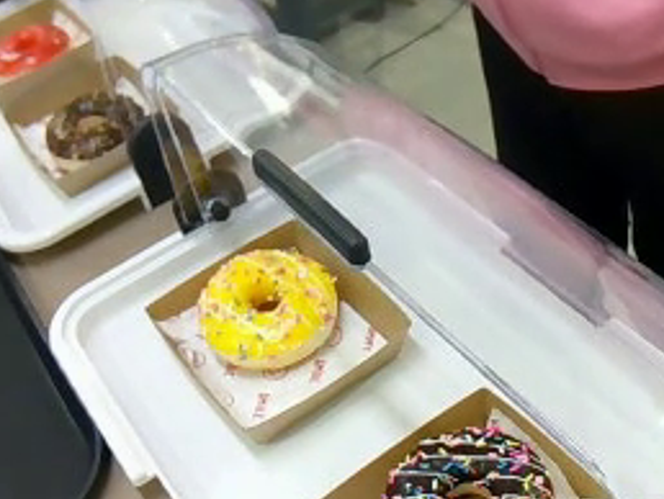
If columns are counted from the image's left edge, is the yellow donut at column 271, row 299's column number minus the red-glazed donut at column 29, row 47's negative or positive?
A) negative
B) positive
Answer:
B
If they were exactly equal in size, which would fill less of the frame: the yellow donut at column 271, row 299 or the red-glazed donut at column 29, row 47?
A) the yellow donut
B) the red-glazed donut
Answer:
B
From the camera's view, to catch the red-glazed donut at column 29, row 47 before it topples sideways into the yellow donut at column 271, row 299, put the support on its right or left side?
A) left
B) right
Answer:
B
If a cord tied at the lens exactly reached the yellow donut at column 271, row 299, would it be too short for the red-glazed donut at column 29, row 47?
A) yes
B) no
Answer:
A
